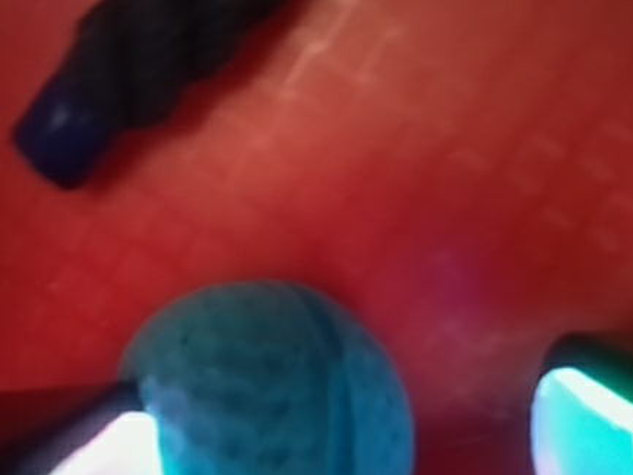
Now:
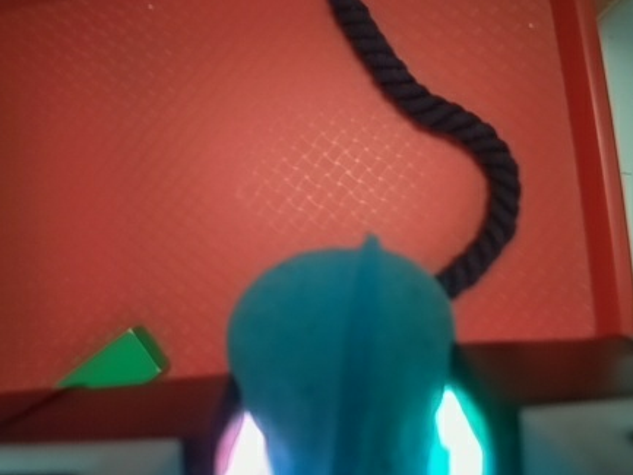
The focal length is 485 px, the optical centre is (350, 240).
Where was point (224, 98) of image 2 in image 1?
out of view
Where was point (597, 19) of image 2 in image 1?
out of view
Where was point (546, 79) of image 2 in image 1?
out of view
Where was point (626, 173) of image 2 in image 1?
out of view
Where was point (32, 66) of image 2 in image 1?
out of view
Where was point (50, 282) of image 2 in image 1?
out of view
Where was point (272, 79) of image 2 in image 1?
out of view
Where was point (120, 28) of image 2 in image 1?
out of view
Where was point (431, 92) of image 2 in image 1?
out of view
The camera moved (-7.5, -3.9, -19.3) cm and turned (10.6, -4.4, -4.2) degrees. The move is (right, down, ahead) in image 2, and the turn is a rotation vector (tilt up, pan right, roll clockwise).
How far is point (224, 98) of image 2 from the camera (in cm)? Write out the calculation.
Same point in image 1: out of view, so can't triangulate
Depth ≈ 27.4 cm
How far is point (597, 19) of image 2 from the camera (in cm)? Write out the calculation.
Same point in image 1: out of view, so can't triangulate
Depth ≈ 25.5 cm
